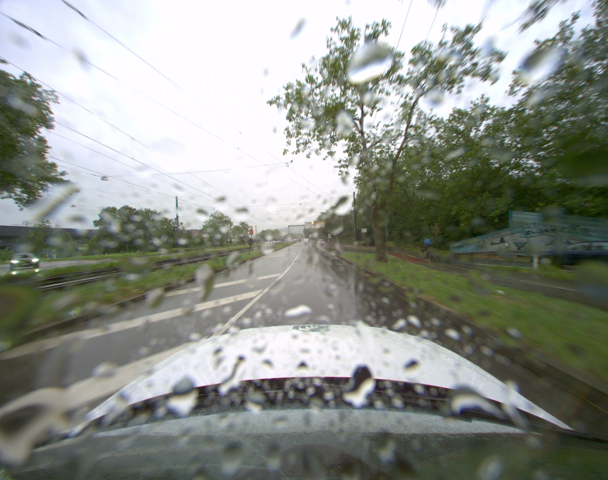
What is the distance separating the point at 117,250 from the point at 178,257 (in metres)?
44.5

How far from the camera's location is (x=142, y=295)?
604 cm

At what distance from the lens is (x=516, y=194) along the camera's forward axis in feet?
67.9

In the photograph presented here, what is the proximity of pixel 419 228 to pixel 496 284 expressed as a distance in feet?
86.8

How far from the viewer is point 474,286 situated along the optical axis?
661cm

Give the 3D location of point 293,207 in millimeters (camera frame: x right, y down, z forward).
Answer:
(-4753, -10075, 73582)

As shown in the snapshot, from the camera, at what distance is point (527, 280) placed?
821cm

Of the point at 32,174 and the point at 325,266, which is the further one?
the point at 325,266

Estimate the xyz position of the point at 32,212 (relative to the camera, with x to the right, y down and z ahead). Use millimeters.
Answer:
(-31316, -2965, 25855)

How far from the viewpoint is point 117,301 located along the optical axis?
5.40 meters

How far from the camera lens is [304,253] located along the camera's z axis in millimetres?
74227

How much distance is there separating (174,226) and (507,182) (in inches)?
2905

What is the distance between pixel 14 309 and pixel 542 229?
85.8 ft

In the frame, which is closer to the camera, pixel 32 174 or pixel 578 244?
pixel 578 244

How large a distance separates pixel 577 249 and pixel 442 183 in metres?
16.6

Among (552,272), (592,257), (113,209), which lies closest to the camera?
(552,272)

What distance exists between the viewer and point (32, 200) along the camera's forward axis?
84.4 feet

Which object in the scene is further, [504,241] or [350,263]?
[504,241]

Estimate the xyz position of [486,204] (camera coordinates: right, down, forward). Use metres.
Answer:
(17.96, -3.36, 22.92)

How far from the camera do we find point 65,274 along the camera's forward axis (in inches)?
466

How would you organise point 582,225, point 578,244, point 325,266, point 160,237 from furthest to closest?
point 325,266 → point 160,237 → point 582,225 → point 578,244

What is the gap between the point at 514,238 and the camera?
18.1 meters

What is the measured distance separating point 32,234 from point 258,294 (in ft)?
232
